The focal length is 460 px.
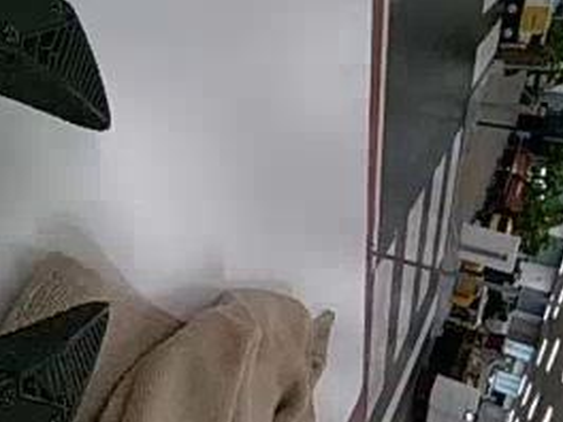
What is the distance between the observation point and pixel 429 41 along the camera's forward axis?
3.975m

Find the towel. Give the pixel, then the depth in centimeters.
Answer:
(201, 386), 32.9 centimeters

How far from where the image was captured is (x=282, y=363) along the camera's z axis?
1.589 ft

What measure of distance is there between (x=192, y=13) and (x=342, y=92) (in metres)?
0.245

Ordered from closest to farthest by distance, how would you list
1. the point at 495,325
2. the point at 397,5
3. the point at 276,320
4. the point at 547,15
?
1. the point at 276,320
2. the point at 397,5
3. the point at 547,15
4. the point at 495,325

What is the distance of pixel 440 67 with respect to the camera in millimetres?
4518

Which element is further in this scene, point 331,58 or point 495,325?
point 495,325

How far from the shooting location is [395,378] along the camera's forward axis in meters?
5.849

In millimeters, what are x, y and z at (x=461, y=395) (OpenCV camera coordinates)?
(2985, 3058, 7583)

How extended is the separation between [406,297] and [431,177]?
1.388 m

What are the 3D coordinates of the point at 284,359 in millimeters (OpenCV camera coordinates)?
(4, 156, 485)

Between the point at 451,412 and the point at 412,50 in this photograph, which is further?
the point at 451,412

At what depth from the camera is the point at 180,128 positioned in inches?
12.48

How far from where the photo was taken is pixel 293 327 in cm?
47.8

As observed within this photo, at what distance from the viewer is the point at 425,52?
12.862 feet

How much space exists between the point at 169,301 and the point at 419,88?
157.83 inches

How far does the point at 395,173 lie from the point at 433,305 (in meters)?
4.171

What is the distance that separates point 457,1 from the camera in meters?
4.560
